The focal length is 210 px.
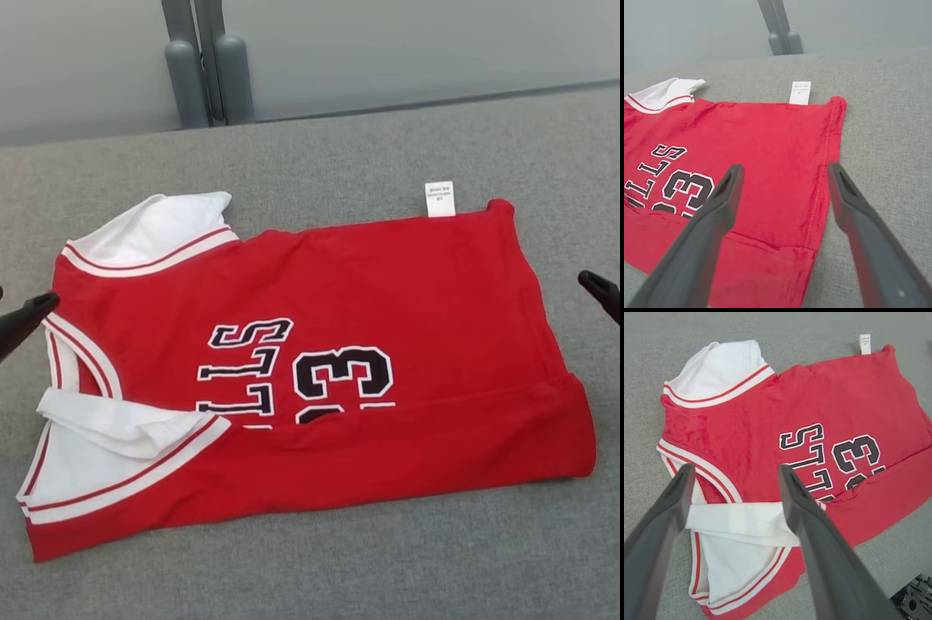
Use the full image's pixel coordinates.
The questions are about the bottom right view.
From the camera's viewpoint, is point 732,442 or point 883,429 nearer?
point 732,442

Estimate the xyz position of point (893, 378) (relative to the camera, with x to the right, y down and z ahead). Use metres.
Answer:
(0.195, -0.150, 0.395)

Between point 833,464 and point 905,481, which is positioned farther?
point 905,481

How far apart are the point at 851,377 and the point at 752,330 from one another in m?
0.173

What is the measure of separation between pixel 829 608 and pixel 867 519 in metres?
0.264

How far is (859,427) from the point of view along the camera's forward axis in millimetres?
333

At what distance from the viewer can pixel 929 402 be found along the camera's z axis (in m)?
0.427

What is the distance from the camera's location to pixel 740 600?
19.9cm

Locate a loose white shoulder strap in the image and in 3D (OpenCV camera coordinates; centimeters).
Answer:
(740, 519), at (-3.8, 5.5, 21.3)

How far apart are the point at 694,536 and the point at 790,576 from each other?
0.112m

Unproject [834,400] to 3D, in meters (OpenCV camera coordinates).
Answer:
(0.081, -0.096, 0.325)

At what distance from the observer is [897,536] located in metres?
0.334

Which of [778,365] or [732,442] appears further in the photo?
[778,365]

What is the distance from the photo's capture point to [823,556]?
6.8 cm

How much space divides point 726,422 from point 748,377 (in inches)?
2.63

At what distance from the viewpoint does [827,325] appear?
0.382m

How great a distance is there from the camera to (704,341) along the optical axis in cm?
27.4

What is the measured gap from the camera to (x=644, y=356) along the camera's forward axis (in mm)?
232
